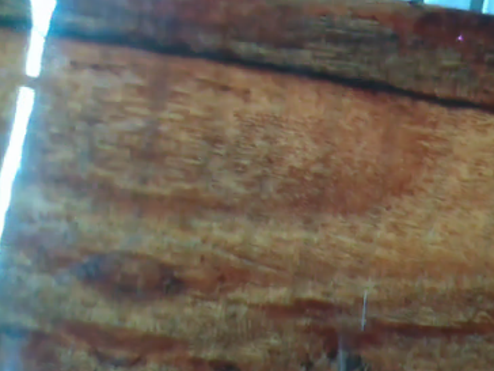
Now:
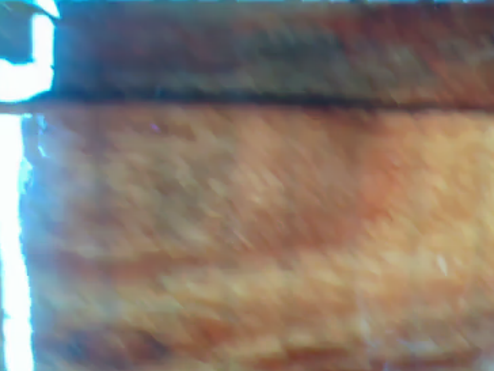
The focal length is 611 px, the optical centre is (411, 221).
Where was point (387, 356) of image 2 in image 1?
[387, 320]
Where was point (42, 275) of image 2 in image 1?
[74, 196]
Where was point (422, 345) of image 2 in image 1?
[424, 319]
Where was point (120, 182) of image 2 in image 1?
[171, 125]
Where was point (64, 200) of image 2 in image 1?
[115, 133]
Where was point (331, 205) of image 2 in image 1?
[362, 176]
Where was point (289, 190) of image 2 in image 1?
[326, 157]
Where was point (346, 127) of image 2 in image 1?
[388, 107]
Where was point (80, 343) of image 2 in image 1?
[101, 270]
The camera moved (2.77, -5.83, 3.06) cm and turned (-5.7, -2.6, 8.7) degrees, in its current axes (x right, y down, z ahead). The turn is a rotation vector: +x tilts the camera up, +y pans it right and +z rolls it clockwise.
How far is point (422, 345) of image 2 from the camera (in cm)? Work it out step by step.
Same point in image 1: (424, 319)
Lens distortion: small
Corrected for the turn = (424, 319) rotated by (5.7, 2.6, -8.7) degrees = (461, 253)
Shift in y = 253 - 345 = -92 px
Pixels from centre = 253 - 221 = 32 px
Depth = (focal length * move down - pixels from centre * move ahead) / shift = (611 * (-5.83) - 32 * 3.06) / (-92) = (-3562.13 - 97.92) / (-92) = -3660.05 / (-92) = 39.8 cm
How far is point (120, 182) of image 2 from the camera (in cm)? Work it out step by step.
Same point in image 1: (171, 125)
Lens distortion: small
Corrected for the turn = (171, 125) rotated by (5.7, 2.6, -8.7) degrees = (182, 100)
Shift in y = 100 - 182 = -82 px
Pixels from centre = 100 - 221 = -121 px
Depth = (focal length * move down - pixels from centre * move ahead) / shift = (611 * (-5.83) - (-121) * 3.06) / (-82) = (-3562.13 - (-370.26)) / (-82) = -3191.87 / (-82) = 38.9 cm
